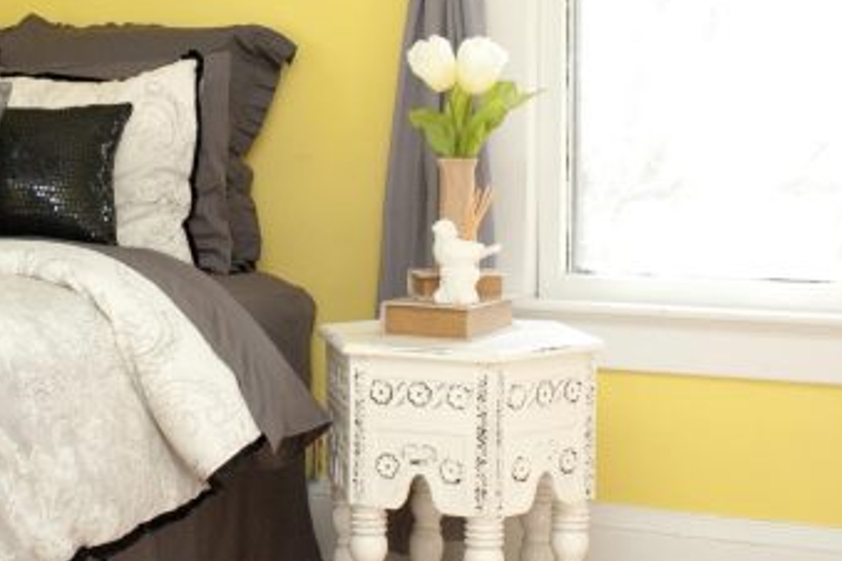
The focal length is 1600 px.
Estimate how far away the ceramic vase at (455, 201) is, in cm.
314.5
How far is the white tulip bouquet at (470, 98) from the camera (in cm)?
317.0
